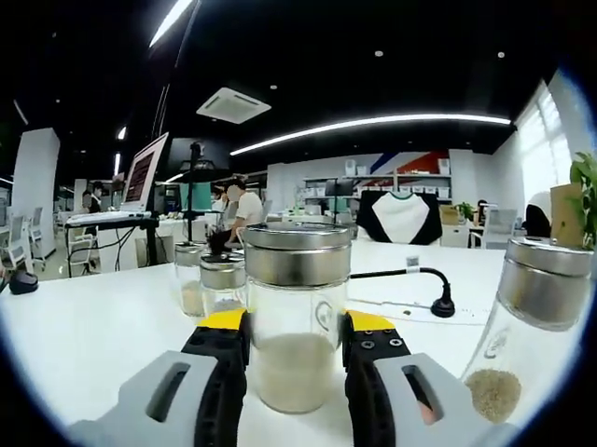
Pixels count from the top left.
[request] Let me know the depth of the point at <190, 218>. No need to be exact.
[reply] 1.5m
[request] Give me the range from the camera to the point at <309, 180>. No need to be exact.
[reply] 5.4m
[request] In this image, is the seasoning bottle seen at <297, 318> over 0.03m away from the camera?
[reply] yes
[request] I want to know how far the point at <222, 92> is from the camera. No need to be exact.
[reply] 2.1m
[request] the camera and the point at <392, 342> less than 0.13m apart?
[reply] yes
